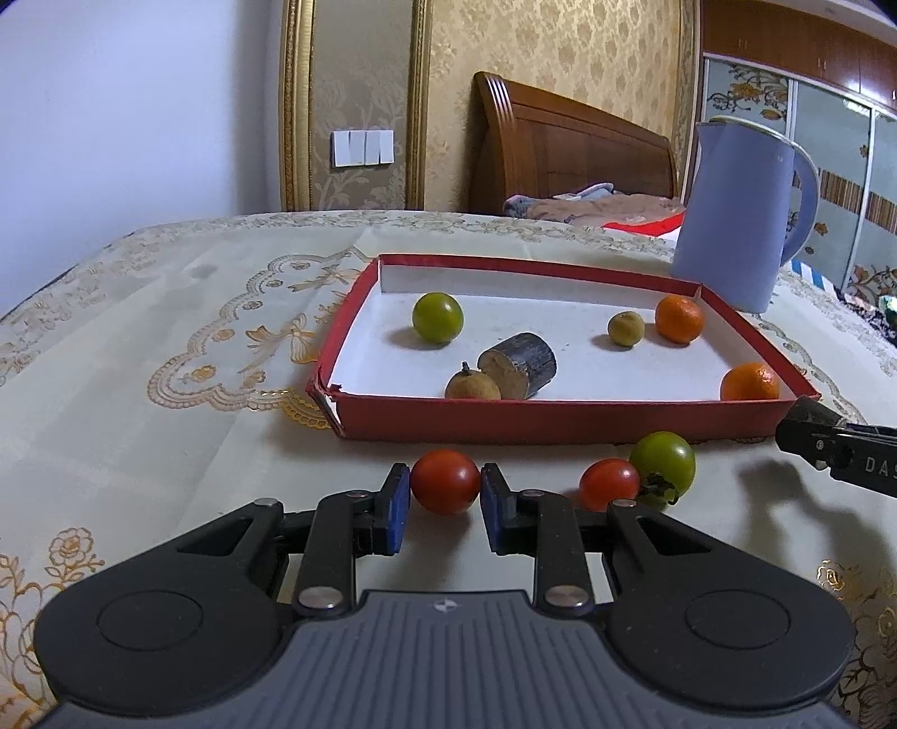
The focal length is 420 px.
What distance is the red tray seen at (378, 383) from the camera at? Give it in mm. The camera is 251 millimeters from the red tray seen at (378, 383).
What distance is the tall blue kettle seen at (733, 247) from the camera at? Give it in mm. The camera is 399 millimeters from the tall blue kettle seen at (733, 247).
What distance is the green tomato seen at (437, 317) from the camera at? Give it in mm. The camera is 279 millimeters from the green tomato seen at (437, 317).
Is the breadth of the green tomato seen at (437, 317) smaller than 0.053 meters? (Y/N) Y
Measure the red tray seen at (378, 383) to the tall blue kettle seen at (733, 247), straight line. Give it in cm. Close to 44.2 centimeters.
